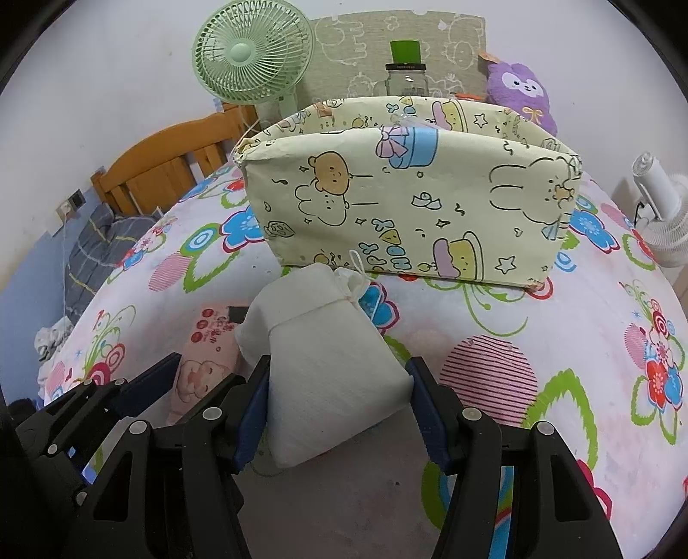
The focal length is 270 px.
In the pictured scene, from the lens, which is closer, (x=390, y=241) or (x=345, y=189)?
(x=345, y=189)

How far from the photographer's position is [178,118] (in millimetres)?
548

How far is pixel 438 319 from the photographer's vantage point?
0.491 feet

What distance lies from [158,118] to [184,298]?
79.7 centimetres

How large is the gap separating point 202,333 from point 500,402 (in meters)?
0.177

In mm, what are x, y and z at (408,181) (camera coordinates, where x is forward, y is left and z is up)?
(117, -32, 55)

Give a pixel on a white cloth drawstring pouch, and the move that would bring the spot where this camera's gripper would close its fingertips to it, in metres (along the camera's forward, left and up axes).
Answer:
[331,365], offset (-0.029, 0.005, 0.009)

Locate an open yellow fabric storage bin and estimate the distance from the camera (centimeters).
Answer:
(408, 202), 12.6 centimeters

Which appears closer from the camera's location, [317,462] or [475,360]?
[317,462]

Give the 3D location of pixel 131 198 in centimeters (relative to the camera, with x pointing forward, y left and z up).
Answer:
(82.1, 91.3, 41.8)

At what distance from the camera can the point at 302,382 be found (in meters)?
0.098

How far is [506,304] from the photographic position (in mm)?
147

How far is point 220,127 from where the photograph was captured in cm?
54.3

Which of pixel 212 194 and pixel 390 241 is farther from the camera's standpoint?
pixel 212 194

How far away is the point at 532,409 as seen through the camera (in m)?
0.102

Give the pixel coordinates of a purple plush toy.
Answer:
(522, 92)

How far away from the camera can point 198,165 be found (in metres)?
0.680

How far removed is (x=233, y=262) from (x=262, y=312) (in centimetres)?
12.4

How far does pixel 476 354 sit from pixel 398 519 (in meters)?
0.095

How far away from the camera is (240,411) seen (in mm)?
77
